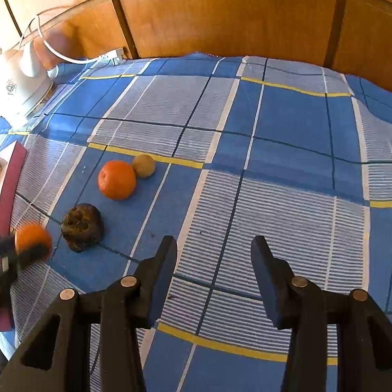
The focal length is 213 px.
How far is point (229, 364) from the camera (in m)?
0.120
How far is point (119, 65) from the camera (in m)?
0.349
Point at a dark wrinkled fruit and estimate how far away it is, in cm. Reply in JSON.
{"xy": [82, 226], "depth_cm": 16.8}
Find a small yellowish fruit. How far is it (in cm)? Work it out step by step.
Pixel: (144, 166)
Edge pixels: (139, 154), (149, 176)
Apparent size = √((149 − 139)² + (176 − 154)²) = 24 px
Real size ≈ 2.4 cm
Depth = focal length × real size ÷ apparent size = 213 × 2.4 ÷ 24 = 21.3 cm
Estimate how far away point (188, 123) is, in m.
0.243
